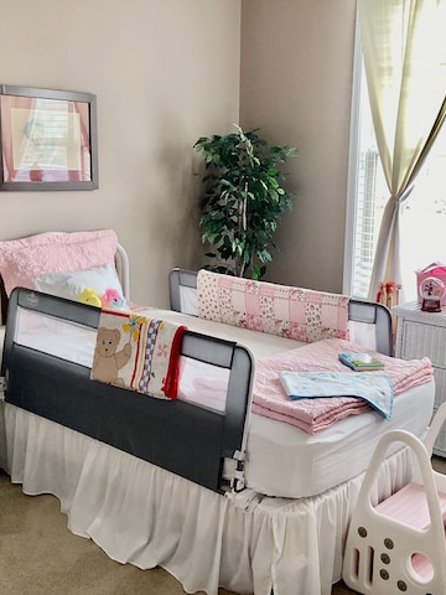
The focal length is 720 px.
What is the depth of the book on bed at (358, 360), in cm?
265.6
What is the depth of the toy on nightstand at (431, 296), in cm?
326.0
